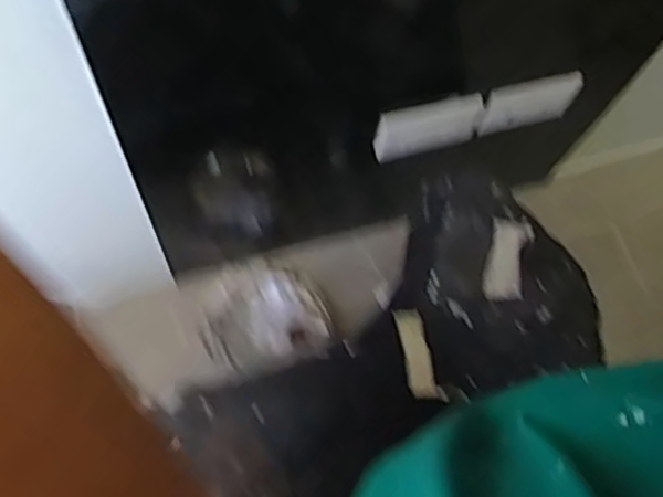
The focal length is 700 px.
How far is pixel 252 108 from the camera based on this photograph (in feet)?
3.245

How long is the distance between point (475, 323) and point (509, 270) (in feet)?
0.230

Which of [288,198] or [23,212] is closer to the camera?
[23,212]

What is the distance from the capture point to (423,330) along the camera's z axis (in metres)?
0.750

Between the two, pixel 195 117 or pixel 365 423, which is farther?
pixel 195 117

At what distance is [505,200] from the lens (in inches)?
31.50

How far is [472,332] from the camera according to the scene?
0.744 meters

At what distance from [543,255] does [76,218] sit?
0.565 metres

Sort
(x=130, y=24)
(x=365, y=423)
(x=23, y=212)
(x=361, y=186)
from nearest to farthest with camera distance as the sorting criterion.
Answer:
(x=365, y=423) → (x=23, y=212) → (x=130, y=24) → (x=361, y=186)

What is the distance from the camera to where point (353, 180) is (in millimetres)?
1022

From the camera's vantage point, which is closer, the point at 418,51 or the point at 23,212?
the point at 23,212

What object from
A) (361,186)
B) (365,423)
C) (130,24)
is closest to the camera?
(365,423)

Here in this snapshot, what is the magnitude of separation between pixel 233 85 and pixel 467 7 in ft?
1.088

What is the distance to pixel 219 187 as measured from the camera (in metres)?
1.020

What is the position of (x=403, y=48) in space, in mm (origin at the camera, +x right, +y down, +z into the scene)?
(97, -268, 936)

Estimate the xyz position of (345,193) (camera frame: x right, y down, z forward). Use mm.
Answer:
(20, -80, 1028)

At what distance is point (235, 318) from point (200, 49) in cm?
37.3

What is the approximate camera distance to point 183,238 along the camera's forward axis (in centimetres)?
97.8

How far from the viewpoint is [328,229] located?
3.417 feet

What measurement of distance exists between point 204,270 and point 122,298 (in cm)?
12.7

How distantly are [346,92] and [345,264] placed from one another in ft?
0.821

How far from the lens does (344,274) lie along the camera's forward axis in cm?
103.8

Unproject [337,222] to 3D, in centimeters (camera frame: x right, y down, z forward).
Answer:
(0.9, -3.9, 104.0)
